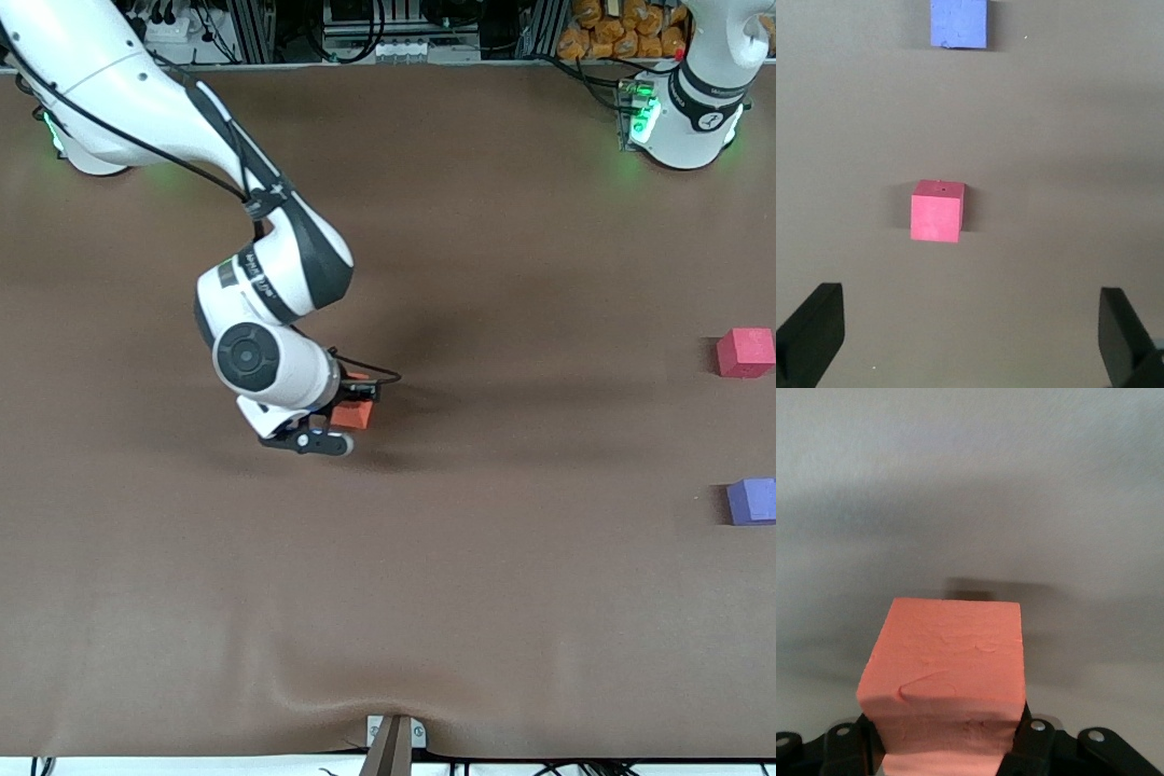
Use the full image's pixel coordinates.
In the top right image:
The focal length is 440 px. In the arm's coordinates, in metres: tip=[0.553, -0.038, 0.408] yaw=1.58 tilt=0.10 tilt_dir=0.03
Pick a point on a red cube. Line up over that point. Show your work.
Red cube: at (938, 211)
Where the gripper would land: (990, 134)
Offset right in the picture: about -0.066 m
Offset up in the picture: about -0.085 m
Picture right, in the arm's axes = (cos(yaw), sin(yaw)) = (cos(1.58), sin(1.58)) = (-0.009, 1.000)
Picture up, in the arm's axes = (-sin(yaw), cos(yaw)) = (-1.000, -0.009)
Move = offset right * picture right + offset up * picture up = -0.066 * (-0.009, 1.000) + (-0.085) * (-1.000, -0.009) = (0.086, -0.065) m
Target = tip + move = (0.553, -0.038) + (0.086, -0.065) = (0.639, -0.103) m
Length of the move = sqrt(0.086^2 + (-0.065)^2) = 0.108 m
Lined up before the move (within 0.02 m)? 0.108 >= 0.02, so no
